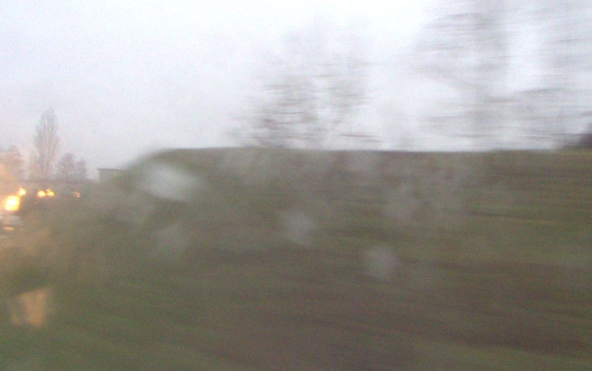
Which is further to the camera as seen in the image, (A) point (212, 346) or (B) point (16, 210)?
(B) point (16, 210)

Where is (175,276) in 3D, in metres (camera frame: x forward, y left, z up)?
(7.94, 1.64, -1.18)

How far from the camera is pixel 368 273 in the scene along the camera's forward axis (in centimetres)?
669

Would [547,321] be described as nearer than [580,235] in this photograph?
Yes

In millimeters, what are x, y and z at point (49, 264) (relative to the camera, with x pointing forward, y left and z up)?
(9438, 3965, -1231)

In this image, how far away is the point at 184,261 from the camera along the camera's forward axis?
820 cm

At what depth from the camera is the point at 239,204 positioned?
9245 millimetres

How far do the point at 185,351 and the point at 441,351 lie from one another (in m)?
2.80

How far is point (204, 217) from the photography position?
9.19m

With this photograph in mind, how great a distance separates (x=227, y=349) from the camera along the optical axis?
20.5 ft

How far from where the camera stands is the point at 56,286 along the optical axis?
8741mm

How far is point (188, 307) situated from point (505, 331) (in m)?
3.75

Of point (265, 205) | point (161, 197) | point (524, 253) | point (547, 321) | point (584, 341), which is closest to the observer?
point (584, 341)

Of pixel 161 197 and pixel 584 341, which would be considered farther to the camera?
pixel 161 197

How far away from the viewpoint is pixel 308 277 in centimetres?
697

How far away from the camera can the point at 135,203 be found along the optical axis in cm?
1062

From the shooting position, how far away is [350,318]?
20.1 feet

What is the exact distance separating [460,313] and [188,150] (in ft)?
28.6

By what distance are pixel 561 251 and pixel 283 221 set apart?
12.3 feet

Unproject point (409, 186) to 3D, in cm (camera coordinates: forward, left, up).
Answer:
(827, -159, -3)

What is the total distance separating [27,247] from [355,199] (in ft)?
20.9

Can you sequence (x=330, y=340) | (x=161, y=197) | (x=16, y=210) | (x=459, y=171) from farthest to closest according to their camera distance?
(x=16, y=210) → (x=161, y=197) → (x=459, y=171) → (x=330, y=340)

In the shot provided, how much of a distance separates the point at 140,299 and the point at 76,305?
1.01m
